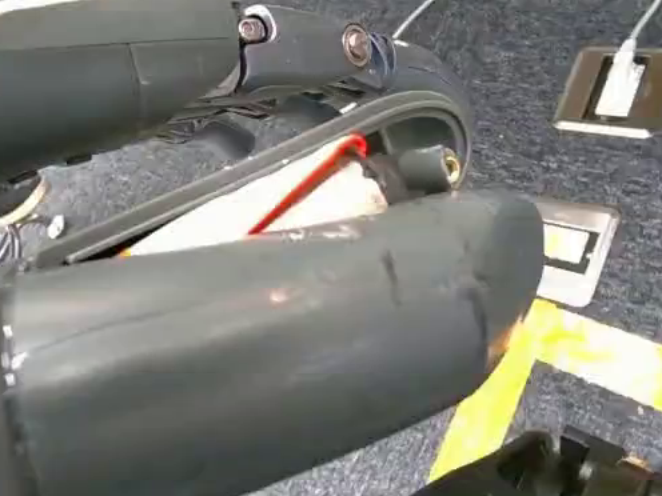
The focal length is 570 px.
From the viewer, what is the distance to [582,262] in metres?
0.532

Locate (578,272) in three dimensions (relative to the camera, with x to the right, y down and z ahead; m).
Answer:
(0.228, 0.023, 0.530)

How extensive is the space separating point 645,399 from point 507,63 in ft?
1.241

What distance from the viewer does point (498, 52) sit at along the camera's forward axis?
25.67 inches

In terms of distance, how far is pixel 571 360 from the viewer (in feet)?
1.673

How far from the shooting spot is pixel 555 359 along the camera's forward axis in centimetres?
51.7

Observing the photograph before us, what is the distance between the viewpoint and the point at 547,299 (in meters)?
0.539

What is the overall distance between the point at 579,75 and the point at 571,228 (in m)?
0.173

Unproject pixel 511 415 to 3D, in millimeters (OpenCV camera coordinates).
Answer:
(163, 151, 516)

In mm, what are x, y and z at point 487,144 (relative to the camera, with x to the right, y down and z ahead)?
(169, -112, 620)

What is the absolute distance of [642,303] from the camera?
500 mm

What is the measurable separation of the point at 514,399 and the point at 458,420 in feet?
0.182

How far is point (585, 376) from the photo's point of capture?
0.500 m

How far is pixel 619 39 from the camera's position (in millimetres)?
593

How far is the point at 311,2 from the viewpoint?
0.845 m

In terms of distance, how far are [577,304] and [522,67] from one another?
0.275 meters
